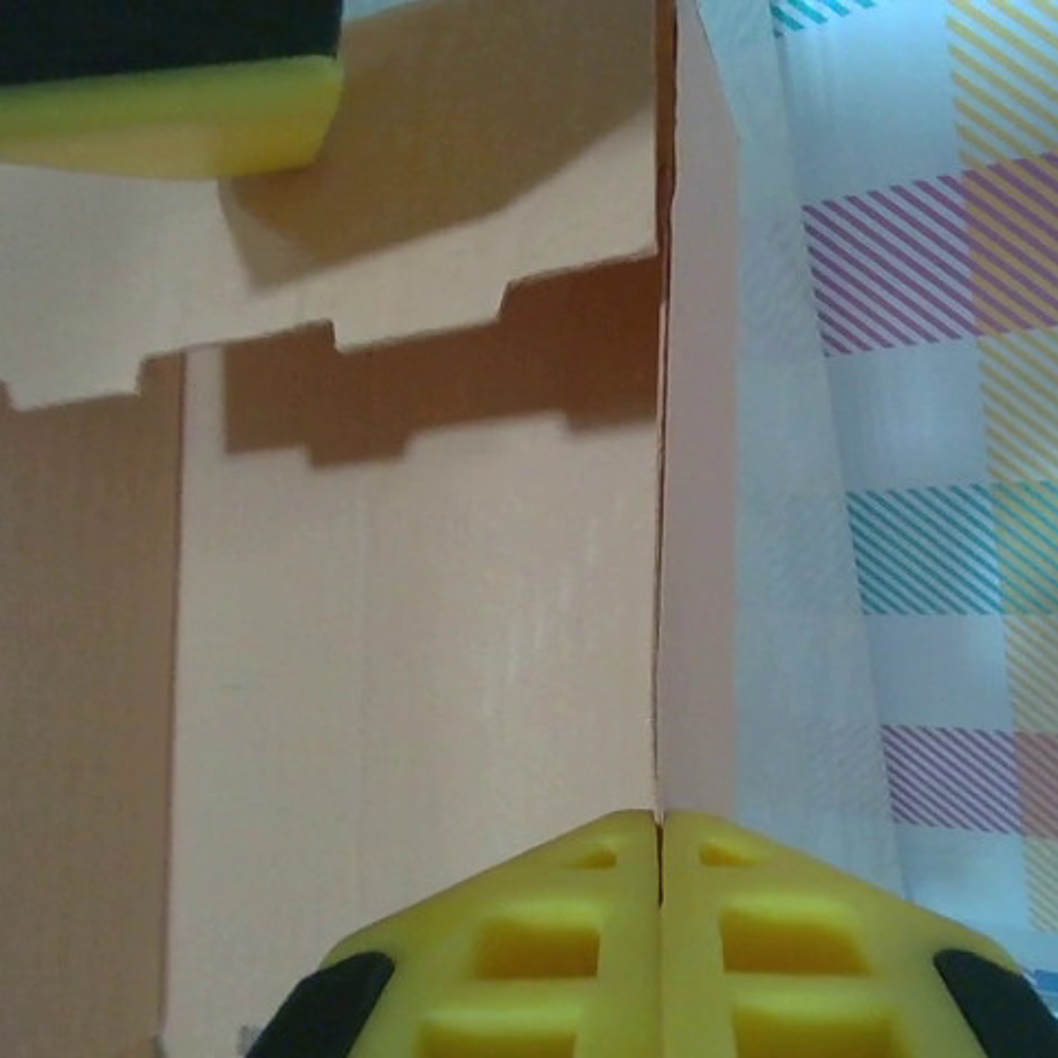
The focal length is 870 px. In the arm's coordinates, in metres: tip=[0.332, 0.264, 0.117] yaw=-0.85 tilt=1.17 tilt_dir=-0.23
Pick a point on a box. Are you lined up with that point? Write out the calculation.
Box: pixel (325, 627)
Going straight down, the gripper lands at: (100, 782)
Error right in the image ≈ 0.021 m
Error up in the image ≈ 0.025 m
Image right, in the arm's axes = (cos(yaw), sin(yaw)) = (cos(-0.85), sin(-0.85)) = (0.660, -0.751)
Image up, in the arm's axes = (-sin(yaw), cos(yaw)) = (0.751, 0.660)
Move = error right · image right + error up · image up = 0.021 · (0.660, -0.751) + 0.025 · (0.751, 0.660) = (0.033, 0.001) m
Target = tip + move = (0.332, 0.264) + (0.033, 0.001) = (0.365, 0.265) m
Length of the move = √(0.033² + 0.001²) = 0.033 m
Lined up (within 0.02 m)? 0.033 ≥ 0.02, so no
